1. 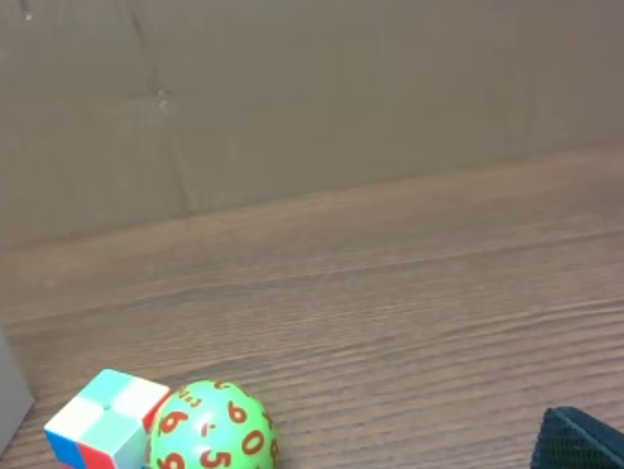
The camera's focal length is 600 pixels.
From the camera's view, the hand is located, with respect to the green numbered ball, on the right.
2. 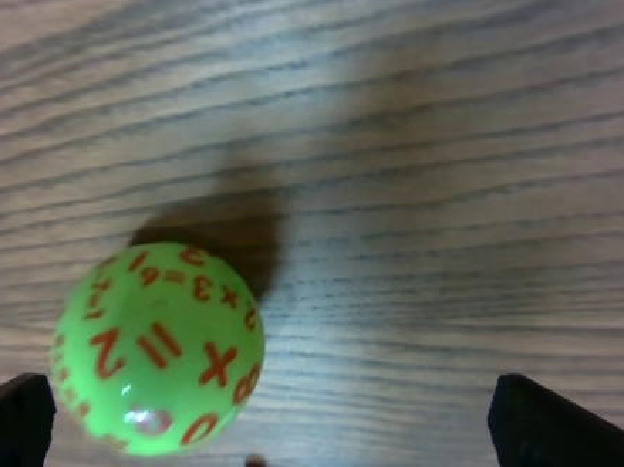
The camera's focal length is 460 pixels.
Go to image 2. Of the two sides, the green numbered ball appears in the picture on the left.
